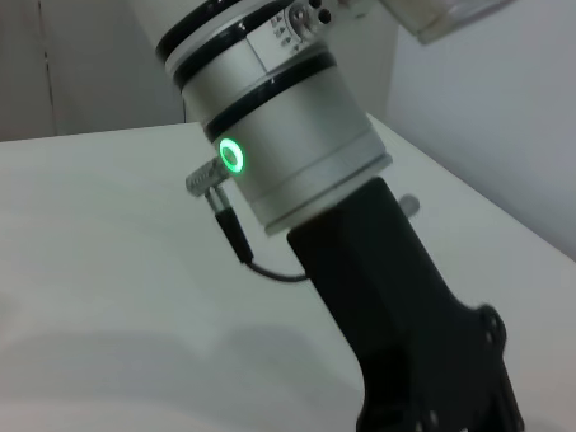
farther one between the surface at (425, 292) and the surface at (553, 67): The surface at (553, 67).
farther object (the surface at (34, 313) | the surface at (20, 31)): The surface at (20, 31).
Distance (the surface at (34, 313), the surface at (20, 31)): 103 centimetres.
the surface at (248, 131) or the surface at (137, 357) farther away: The surface at (137, 357).
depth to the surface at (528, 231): 64 centimetres.
